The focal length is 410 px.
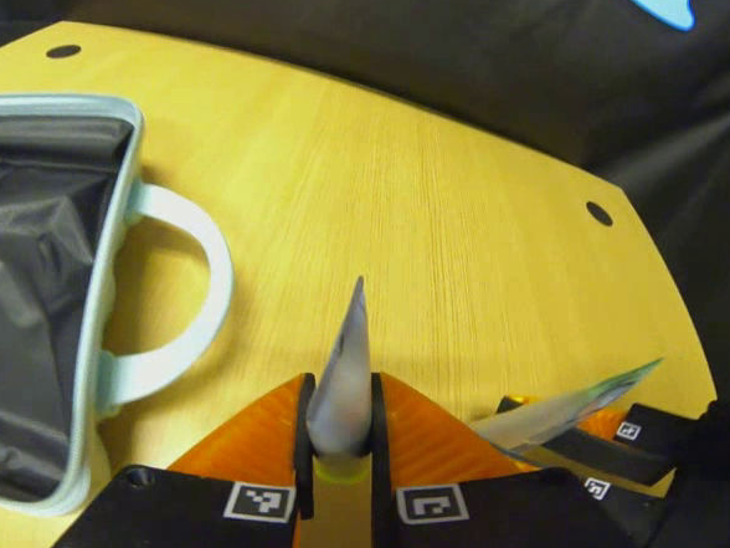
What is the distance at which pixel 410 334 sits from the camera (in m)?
0.292

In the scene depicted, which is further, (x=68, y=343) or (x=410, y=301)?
(x=410, y=301)

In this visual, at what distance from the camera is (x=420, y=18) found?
42.6 cm

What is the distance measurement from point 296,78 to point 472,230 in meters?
0.356

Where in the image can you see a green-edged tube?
[580, 401]

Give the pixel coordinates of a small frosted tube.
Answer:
(343, 374)

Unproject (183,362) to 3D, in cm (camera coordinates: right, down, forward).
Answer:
(-8.7, 5.2, 17.6)

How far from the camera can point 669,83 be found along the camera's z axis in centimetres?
44.4

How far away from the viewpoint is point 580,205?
53.9 cm

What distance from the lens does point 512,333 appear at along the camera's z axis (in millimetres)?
325

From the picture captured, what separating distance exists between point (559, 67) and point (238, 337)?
58.1 cm

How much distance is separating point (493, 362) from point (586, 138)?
0.513 metres

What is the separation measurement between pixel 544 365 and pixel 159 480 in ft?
1.037

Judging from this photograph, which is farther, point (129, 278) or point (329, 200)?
point (329, 200)

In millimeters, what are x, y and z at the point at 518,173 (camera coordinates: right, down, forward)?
(225, -159, 529)

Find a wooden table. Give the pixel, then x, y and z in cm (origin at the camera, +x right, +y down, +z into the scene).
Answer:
(425, 200), at (6.4, -8.6, 40.7)

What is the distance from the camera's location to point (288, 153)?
1.256 feet

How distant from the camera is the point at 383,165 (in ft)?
1.389

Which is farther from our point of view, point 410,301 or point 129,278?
point 410,301

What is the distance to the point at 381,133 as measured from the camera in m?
0.471
